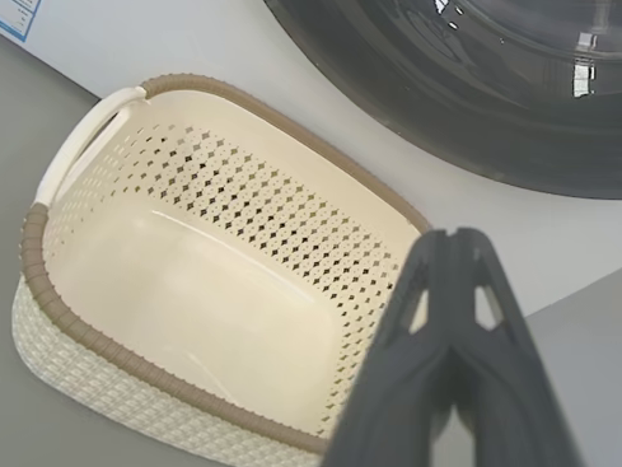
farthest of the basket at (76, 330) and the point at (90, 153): the point at (90, 153)
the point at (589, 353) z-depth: 0.763 m
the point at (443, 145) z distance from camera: 0.419 m
